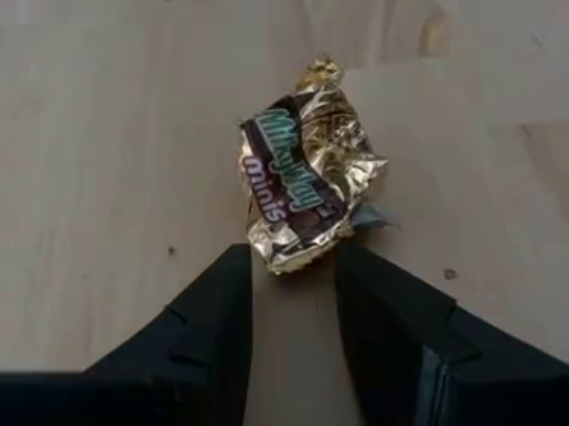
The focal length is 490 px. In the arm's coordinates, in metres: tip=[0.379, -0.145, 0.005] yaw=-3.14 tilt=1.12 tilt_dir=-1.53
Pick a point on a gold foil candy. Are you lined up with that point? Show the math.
Gold foil candy: at (303, 184)
Going straight down, the gripper lands at: (287, 266)
Offset right in the picture ≈ 0.005 m
Offset up in the picture ≈ 0.014 m
Picture right, in the arm's axes = (cos(yaw), sin(yaw)) = (cos(-3.14), sin(-3.14)) = (-1.000, -0.002)
Picture up, in the arm's axes = (-sin(yaw), cos(yaw)) = (0.002, -1.000)
Move = offset right · picture right + offset up · picture up = 0.005 · (-1.000, -0.002) + 0.014 · (0.002, -1.000) = (-0.005, -0.014) m
New position = tip + move = (0.379, -0.145) + (-0.005, -0.014) = (0.374, -0.159) m
Length of the move = √((-0.005)² + (-0.014)²) = 0.015 m
Lined up (within 0.02 m)? 0.015 < 0.02, so yes
